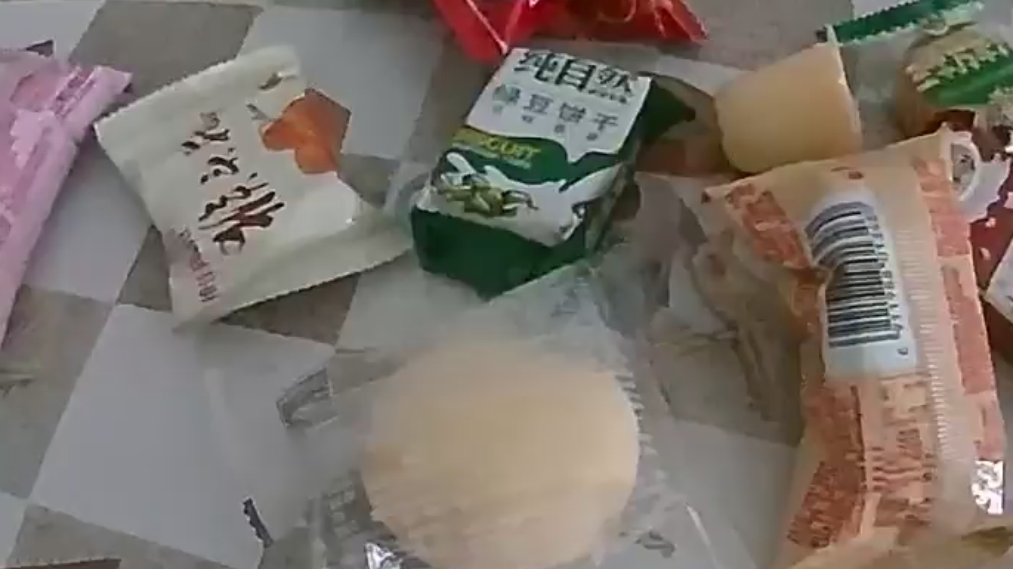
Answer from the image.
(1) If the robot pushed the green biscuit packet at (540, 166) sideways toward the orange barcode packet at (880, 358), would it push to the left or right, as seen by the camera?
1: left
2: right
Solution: 2
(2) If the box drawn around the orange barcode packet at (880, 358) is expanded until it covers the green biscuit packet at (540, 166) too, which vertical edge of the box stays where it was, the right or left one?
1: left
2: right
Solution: 2
